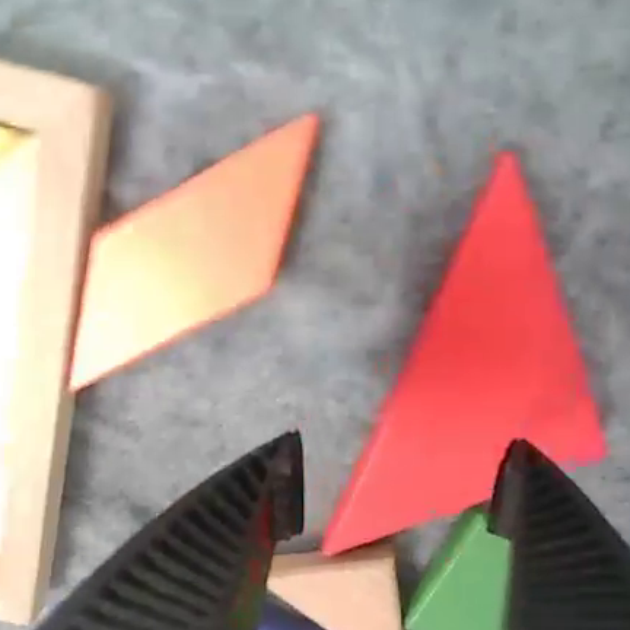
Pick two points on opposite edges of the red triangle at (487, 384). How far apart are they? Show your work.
True size ≈ 4.7 cm
Opposite edges: (412, 350), (603, 437)
Size in pixels = √((603 - 412)² + (437 - 350)²) = 210 px
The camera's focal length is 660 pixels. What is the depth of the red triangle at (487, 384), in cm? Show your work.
Depth = focal length · true size / size in pixels = 660 · 4.7 / 210 = 14.8 cm
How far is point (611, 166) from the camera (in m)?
0.132
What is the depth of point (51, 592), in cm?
16.7
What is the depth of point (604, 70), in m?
0.127
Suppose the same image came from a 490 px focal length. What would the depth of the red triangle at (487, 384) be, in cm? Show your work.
Depth = focal length · true size / size in pixels = 490 · 4.7 / 210 = 11.0 cm
